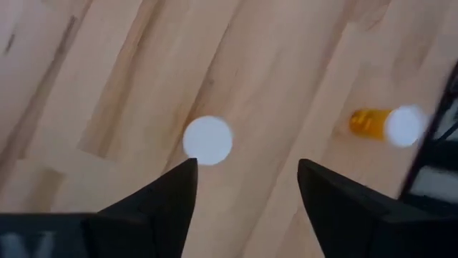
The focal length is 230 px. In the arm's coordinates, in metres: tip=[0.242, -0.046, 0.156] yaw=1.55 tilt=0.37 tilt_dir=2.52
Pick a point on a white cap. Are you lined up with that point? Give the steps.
White cap: pixel (207, 137)
Where the gripper would land: (217, 147)
Error right in the picture: about -0.009 m
Error up in the picture: about 0.010 m
Picture right, in the arm's axes = (cos(yaw), sin(yaw)) = (cos(1.55), sin(1.55)) = (0.021, 1.000)
Picture up, in the arm's axes = (-sin(yaw), cos(yaw)) = (-1.000, 0.021)
Move = error right * picture right + error up * picture up = -0.009 * (0.021, 1.000) + 0.010 * (-1.000, 0.021) = (-0.010, -0.009) m
Goal = tip + move = (0.242, -0.046) + (-0.010, -0.009) = (0.232, -0.055) m
Length of the move = sqrt((-0.010)^2 + (-0.009)^2) = 0.013 m
Lined up (within 0.02 m)? 0.013 < 0.02, so yes
